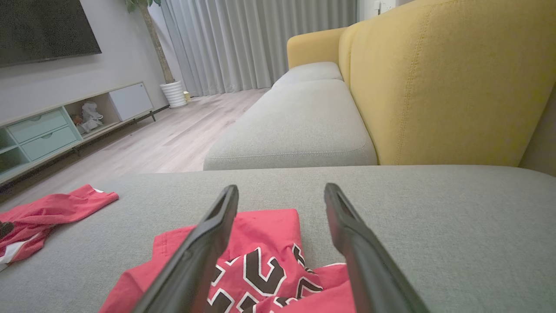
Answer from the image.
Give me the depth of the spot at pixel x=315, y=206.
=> 35 cm
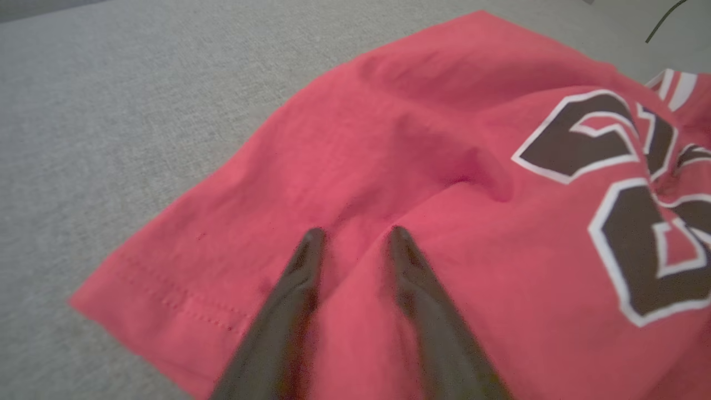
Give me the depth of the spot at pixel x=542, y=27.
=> 27 cm
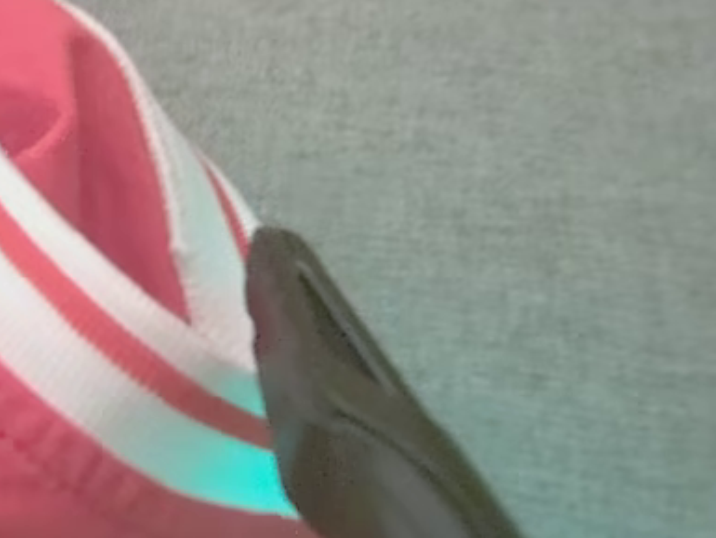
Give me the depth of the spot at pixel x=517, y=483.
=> 15 cm
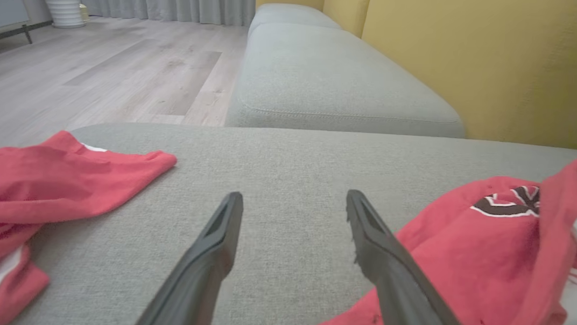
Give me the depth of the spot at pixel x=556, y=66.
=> 48 cm
